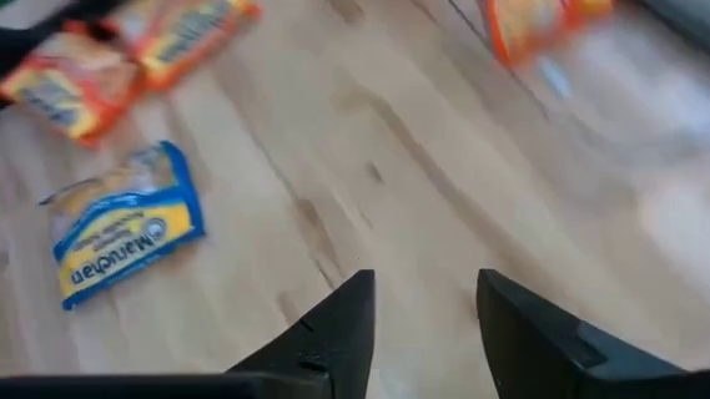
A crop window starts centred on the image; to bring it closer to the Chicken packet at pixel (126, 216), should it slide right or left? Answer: left
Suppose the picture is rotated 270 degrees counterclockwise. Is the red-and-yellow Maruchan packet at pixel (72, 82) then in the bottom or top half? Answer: top
